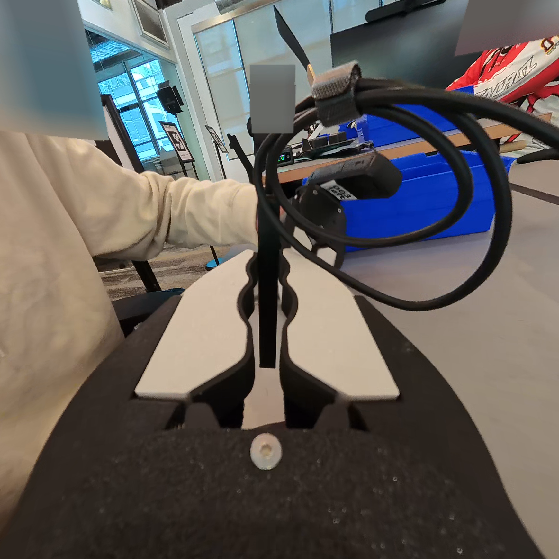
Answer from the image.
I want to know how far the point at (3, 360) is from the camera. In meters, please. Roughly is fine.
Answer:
0.25 m.
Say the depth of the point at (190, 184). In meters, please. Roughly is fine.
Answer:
0.41 m.
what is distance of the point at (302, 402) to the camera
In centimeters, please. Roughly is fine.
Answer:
7 cm.
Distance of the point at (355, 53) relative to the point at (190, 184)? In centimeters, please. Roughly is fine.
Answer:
380 cm.
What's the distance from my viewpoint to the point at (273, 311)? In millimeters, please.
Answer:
135 mm.
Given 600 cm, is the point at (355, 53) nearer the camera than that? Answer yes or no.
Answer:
Yes.
